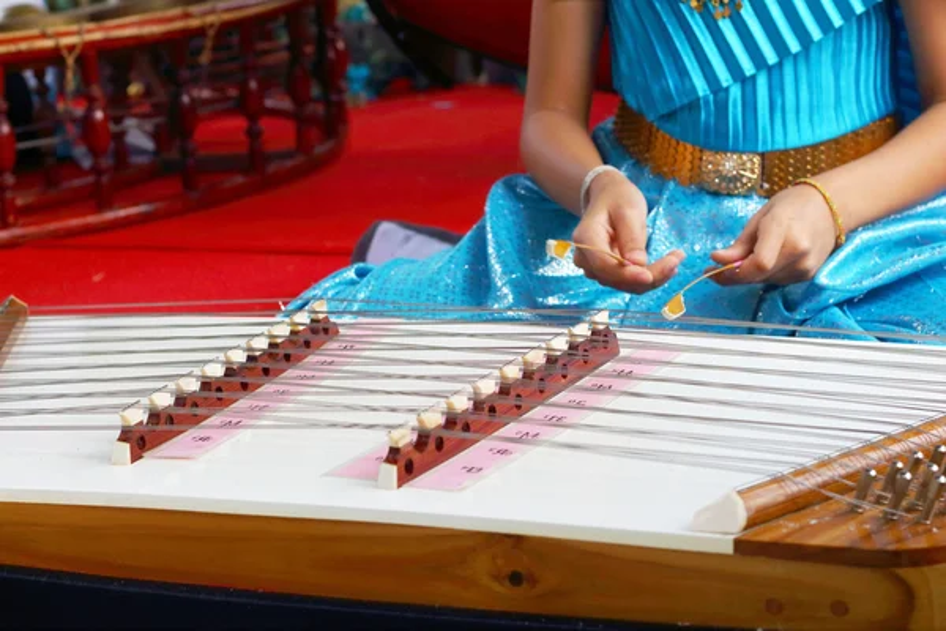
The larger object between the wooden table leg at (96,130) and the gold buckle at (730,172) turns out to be the wooden table leg.
